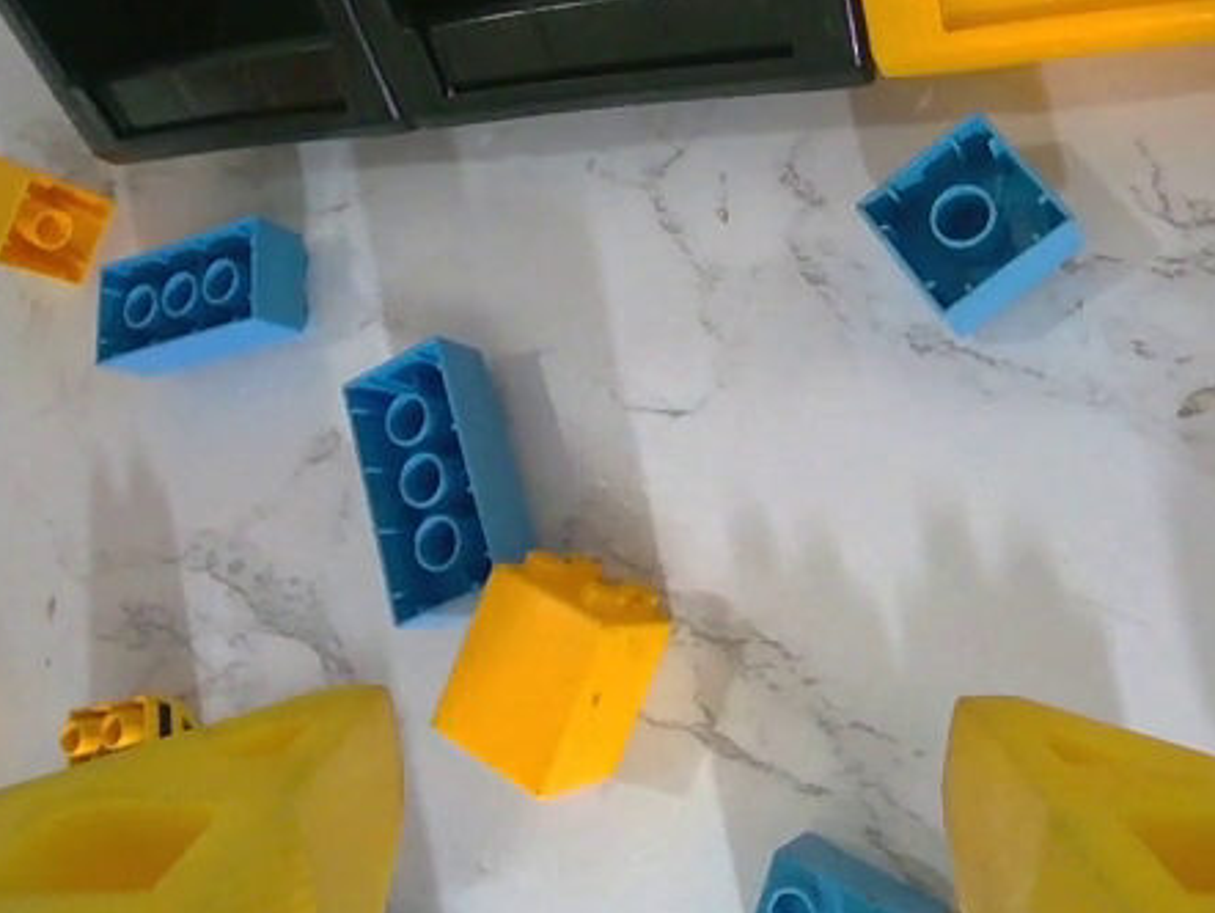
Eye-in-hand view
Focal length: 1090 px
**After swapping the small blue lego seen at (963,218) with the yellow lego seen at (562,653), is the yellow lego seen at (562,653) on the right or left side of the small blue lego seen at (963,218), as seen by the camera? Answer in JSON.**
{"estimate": "right"}

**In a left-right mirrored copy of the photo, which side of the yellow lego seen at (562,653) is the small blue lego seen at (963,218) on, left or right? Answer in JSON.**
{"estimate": "left"}

